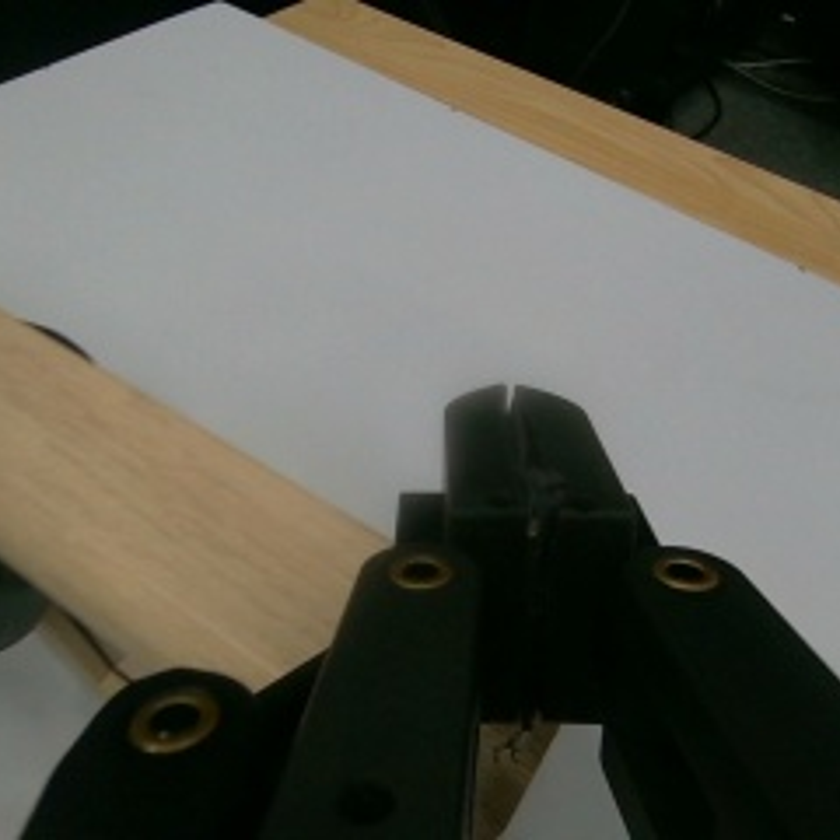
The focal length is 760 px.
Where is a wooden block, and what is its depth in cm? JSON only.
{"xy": [169, 540], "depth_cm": 9.2}
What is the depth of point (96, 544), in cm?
10.7
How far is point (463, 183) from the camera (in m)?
0.37
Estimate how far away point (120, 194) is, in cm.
35.6
